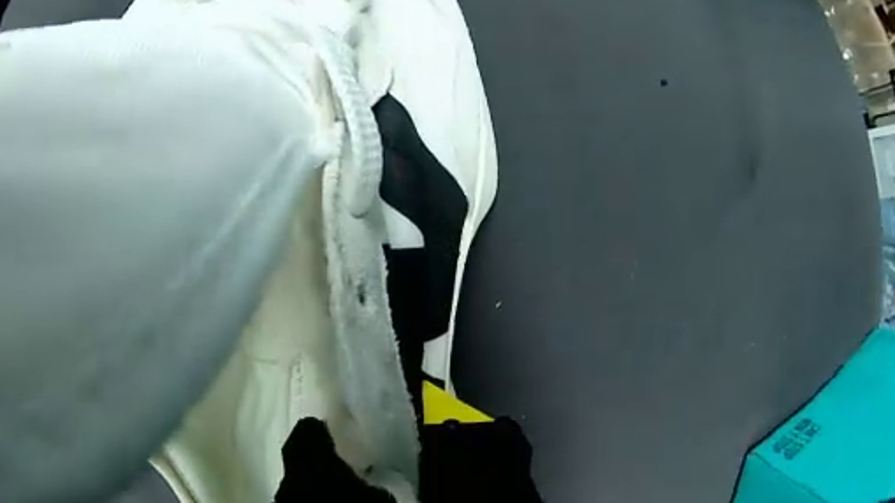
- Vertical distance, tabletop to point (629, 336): 0.0 inches
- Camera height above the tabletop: 5.9 inches
